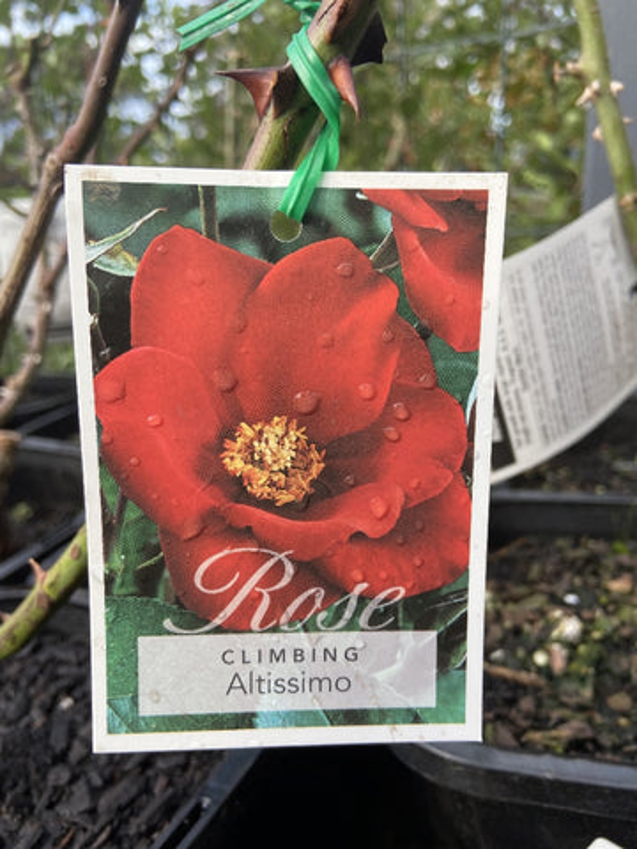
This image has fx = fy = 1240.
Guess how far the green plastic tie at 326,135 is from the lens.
About 28.7 centimetres

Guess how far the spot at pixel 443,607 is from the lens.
About 31.1 centimetres

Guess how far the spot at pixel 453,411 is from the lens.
About 29.8 centimetres

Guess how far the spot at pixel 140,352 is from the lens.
About 28.7 centimetres

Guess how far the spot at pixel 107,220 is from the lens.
About 28.0 centimetres

